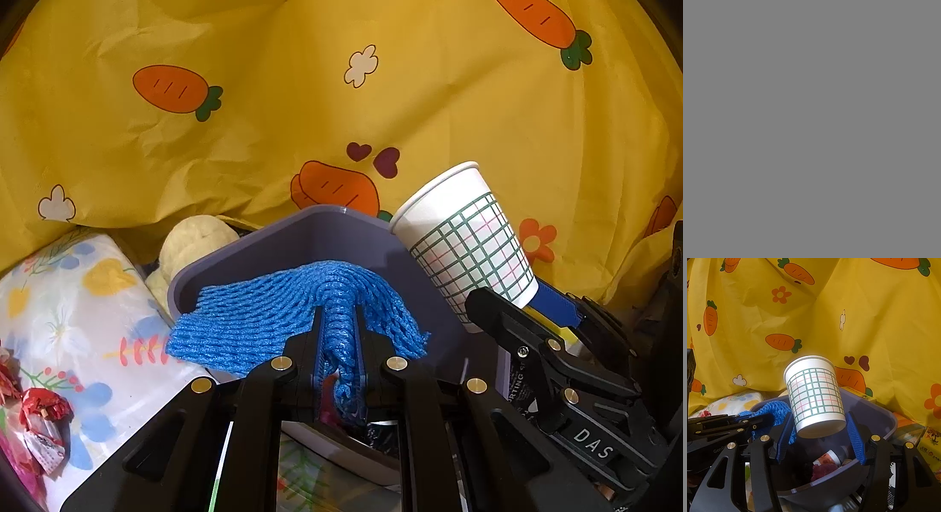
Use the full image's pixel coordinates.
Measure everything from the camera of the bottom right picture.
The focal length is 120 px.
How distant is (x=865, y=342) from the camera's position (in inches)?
11.84

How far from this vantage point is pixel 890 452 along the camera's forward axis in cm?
6.0

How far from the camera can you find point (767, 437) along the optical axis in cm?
7.6

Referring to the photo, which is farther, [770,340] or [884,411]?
[770,340]

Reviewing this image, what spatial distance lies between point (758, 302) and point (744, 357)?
25.8 centimetres

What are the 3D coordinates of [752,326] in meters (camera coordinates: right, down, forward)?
(-0.284, -0.265, 0.454)

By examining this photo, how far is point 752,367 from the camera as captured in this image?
1.601ft

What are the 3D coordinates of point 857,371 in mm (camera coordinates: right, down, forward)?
(146, -46, 389)

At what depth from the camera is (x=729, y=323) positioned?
39.0cm

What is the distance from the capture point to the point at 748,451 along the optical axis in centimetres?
6.7

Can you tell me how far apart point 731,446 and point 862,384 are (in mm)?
401

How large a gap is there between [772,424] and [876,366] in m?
0.301

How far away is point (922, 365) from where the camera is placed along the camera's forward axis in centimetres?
17.5

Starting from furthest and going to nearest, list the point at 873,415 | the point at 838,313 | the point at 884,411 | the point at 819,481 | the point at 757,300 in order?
the point at 757,300, the point at 838,313, the point at 873,415, the point at 884,411, the point at 819,481

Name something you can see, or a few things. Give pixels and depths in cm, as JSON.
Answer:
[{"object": "white paper cup", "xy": [814, 398], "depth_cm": 10.7}]

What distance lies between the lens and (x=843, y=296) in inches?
11.75

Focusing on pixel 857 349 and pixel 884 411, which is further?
pixel 857 349

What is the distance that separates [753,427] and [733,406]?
0.377 metres
